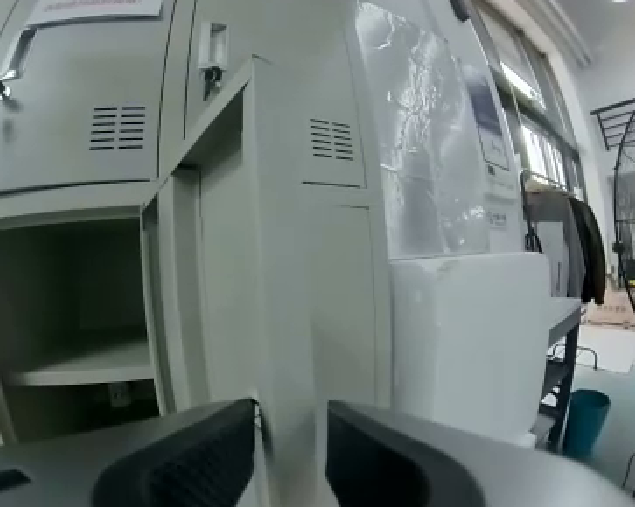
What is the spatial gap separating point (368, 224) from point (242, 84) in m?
0.312

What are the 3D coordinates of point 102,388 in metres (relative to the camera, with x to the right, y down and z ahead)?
(-0.539, 0.336, 0.487)

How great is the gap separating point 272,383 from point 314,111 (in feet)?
1.275

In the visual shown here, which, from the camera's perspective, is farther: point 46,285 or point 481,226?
point 481,226

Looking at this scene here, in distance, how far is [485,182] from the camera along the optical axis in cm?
128.7

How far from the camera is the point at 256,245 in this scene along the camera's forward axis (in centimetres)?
10.1

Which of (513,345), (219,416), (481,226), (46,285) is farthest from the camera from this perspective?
(481,226)

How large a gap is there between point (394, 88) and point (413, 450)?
0.693m

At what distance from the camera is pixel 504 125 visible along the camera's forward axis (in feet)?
4.902

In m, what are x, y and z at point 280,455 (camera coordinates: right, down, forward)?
(-0.014, 0.086, 0.094)

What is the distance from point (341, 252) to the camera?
1.227ft

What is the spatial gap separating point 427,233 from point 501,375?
34.5 cm

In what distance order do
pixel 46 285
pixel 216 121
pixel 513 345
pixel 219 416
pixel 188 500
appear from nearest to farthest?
pixel 188 500 < pixel 219 416 < pixel 216 121 < pixel 46 285 < pixel 513 345

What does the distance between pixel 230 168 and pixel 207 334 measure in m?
0.106

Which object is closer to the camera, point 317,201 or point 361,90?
point 317,201

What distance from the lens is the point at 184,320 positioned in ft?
0.523

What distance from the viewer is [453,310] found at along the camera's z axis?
1.281 ft

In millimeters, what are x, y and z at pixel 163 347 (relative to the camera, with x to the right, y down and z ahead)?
(-176, 106, 260)

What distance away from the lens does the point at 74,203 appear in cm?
23.4

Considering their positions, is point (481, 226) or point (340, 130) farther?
point (481, 226)

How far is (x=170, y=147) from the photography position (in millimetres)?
288

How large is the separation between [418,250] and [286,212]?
0.515 meters

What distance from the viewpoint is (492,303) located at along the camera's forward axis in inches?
17.63
